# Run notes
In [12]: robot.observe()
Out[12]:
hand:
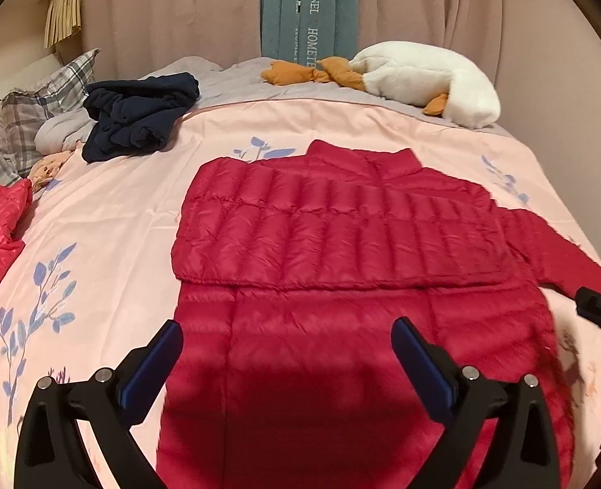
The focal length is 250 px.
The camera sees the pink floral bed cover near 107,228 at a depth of 11 inches.
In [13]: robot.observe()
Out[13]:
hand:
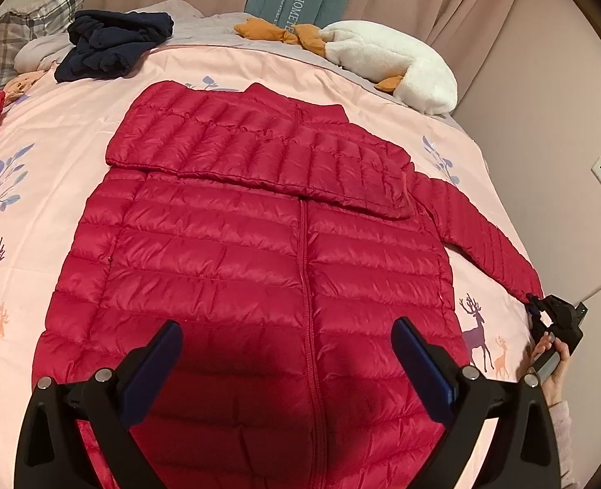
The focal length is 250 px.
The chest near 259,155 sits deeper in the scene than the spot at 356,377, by 4 inches.
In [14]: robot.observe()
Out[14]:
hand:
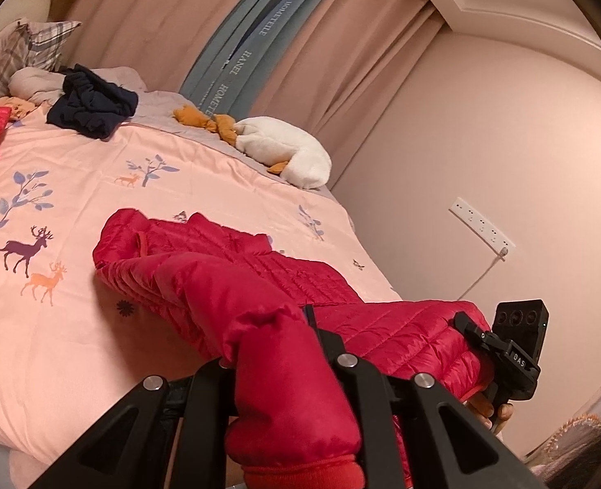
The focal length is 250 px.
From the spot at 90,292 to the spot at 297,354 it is 12 inches.
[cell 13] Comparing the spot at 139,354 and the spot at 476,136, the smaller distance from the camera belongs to the spot at 139,354.
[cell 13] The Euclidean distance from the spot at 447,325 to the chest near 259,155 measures 11 inches.
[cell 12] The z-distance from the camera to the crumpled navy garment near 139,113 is 16 inches.
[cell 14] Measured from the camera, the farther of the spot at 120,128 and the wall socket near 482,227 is the wall socket near 482,227.
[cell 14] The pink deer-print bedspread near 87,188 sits 14 inches from the camera.
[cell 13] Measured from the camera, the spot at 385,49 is 21 inches away.
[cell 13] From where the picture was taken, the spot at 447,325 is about 9 inches away.
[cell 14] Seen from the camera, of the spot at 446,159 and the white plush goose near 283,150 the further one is the spot at 446,159.
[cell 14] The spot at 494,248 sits 38 inches from the camera.
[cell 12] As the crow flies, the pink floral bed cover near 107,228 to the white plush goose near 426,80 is 31 inches.
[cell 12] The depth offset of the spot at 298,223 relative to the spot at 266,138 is -10 inches.
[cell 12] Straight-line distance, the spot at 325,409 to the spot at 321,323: 3 inches.
